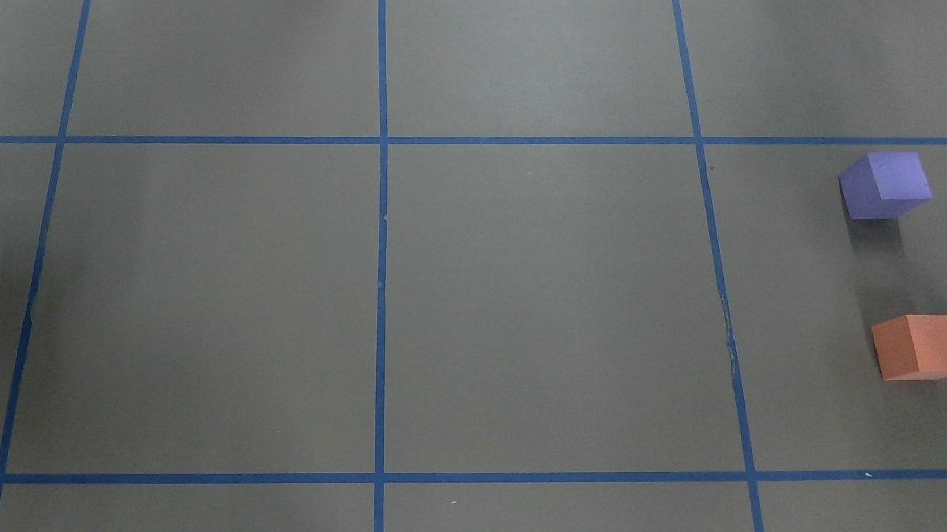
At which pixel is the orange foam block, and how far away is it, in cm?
(908, 347), 76.4 cm
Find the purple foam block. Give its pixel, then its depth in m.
(884, 185), 0.818 m
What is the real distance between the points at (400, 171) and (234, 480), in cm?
40.4
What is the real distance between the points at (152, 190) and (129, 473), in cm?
32.7
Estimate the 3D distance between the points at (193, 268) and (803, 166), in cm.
76.0
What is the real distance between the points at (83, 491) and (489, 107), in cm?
64.6
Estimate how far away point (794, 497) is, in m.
0.759
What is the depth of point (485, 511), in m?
0.750
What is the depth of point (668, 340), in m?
0.818
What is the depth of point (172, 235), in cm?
85.4
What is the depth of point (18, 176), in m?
0.879
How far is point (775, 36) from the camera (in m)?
0.966
